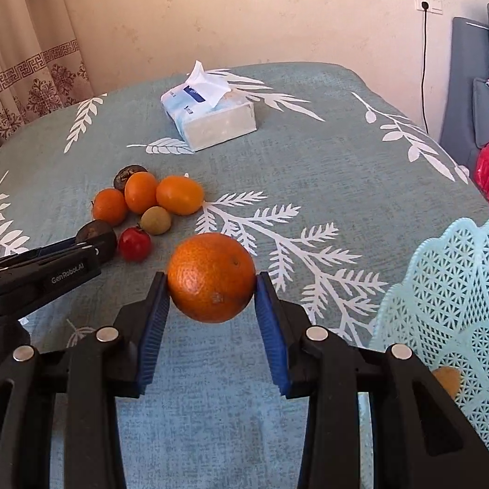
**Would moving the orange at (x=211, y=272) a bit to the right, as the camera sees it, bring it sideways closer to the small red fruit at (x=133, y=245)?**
no

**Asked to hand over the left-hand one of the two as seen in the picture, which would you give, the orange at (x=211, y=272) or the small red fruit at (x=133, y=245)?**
the small red fruit

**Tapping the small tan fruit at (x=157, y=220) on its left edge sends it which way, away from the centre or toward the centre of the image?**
toward the centre

